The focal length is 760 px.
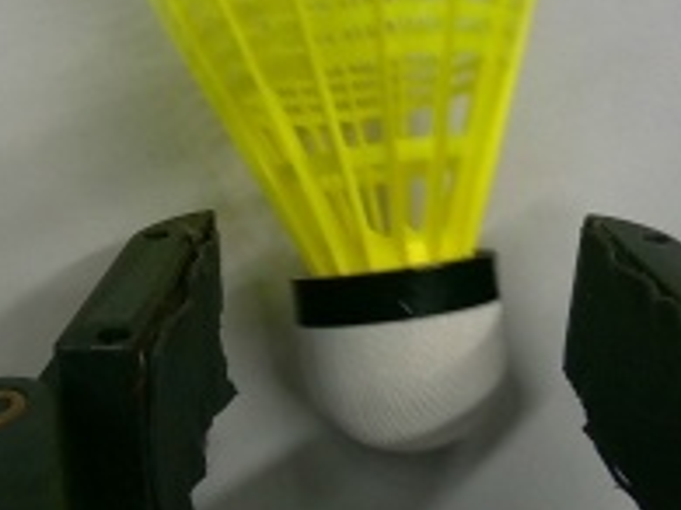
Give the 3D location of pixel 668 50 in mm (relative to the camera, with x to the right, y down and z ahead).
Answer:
(61, -38, 141)

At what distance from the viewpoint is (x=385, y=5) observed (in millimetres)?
82

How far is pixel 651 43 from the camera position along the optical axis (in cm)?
14.1

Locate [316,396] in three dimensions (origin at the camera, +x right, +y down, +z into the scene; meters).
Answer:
(-0.003, 0.018, 0.098)

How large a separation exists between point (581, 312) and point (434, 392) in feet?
0.07

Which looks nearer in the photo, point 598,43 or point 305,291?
point 305,291

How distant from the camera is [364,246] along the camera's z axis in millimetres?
90

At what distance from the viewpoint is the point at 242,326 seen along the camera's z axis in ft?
0.37

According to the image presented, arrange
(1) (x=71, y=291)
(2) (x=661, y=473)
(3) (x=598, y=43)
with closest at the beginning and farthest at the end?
(2) (x=661, y=473)
(1) (x=71, y=291)
(3) (x=598, y=43)

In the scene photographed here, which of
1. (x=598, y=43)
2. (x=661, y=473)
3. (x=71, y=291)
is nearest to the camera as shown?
(x=661, y=473)

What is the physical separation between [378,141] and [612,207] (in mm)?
59

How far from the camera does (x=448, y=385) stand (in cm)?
9.3

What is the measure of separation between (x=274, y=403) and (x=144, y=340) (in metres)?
0.04

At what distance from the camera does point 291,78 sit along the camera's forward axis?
0.09 meters

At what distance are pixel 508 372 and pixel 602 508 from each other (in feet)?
0.08

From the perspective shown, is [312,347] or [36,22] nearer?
[312,347]

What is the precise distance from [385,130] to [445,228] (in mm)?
14

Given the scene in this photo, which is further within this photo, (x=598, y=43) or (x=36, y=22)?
(x=598, y=43)

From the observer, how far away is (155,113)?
0.12m

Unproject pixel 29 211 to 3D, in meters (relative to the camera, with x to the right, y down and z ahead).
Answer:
(-0.046, -0.006, 0.110)

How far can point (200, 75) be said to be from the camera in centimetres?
9.0

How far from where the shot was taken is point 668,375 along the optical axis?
0.07 m

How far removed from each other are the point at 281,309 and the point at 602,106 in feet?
0.23
